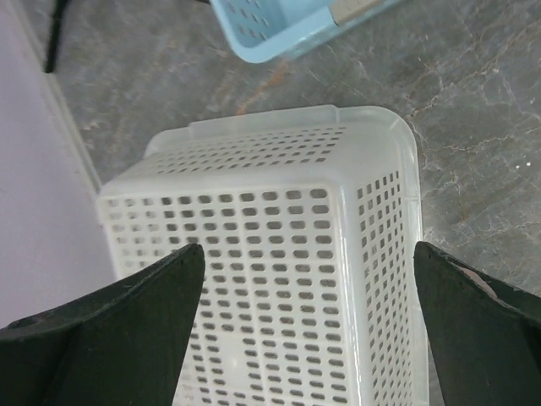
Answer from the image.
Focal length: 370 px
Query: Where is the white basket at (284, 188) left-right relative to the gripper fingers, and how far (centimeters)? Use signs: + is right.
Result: -1.4
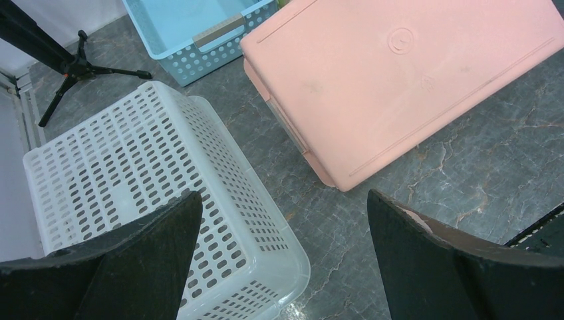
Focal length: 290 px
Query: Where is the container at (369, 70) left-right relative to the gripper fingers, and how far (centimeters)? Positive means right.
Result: 8.2
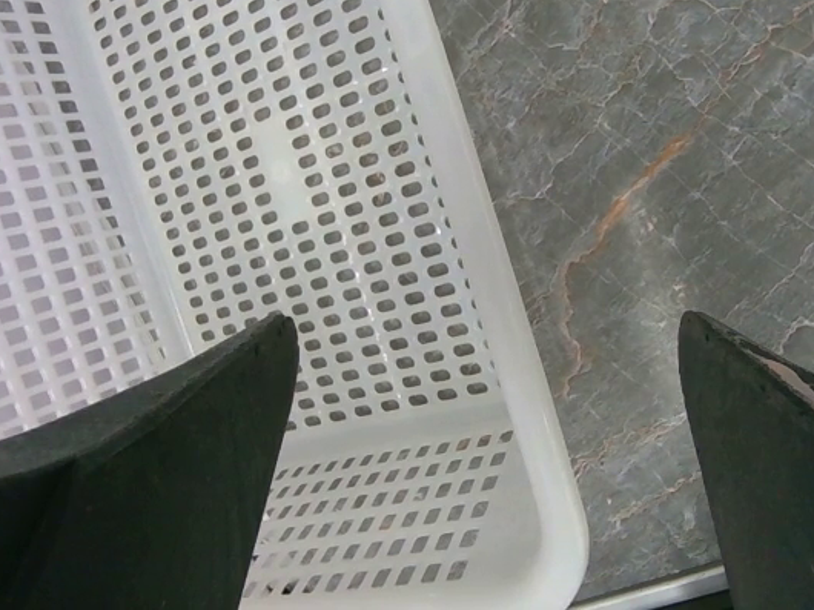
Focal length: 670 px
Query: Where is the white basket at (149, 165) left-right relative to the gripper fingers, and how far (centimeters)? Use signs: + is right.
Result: -17.8
